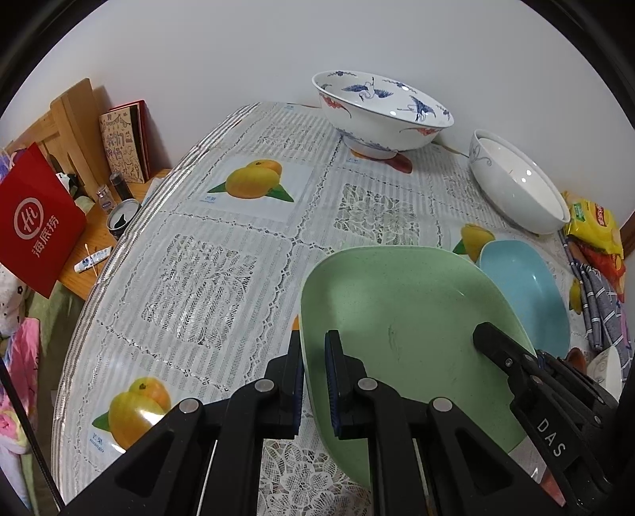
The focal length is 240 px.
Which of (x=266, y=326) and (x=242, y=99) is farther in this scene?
(x=242, y=99)

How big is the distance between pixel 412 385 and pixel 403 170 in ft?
0.812

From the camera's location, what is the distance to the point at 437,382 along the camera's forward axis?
0.132 m

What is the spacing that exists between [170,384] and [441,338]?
0.615ft

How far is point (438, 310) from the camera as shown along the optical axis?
0.509 feet

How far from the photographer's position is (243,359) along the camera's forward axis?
5.91 inches

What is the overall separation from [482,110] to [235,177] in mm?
398

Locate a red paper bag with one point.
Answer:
(36,222)

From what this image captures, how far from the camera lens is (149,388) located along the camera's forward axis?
130mm

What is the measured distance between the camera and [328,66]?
280mm

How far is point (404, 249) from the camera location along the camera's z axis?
6.40 inches

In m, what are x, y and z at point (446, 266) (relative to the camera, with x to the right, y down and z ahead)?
(0.097, -0.007, 0.160)

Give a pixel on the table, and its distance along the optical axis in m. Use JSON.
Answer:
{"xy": [222, 278], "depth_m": 0.177}

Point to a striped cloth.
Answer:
(599, 306)

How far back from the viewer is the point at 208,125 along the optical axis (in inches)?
15.96

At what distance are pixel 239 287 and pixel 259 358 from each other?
0.177 ft

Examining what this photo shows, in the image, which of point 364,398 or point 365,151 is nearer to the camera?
point 364,398

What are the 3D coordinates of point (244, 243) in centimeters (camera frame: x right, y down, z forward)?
(-5.6, -2.6, 19.3)

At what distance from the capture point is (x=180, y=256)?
18.2cm
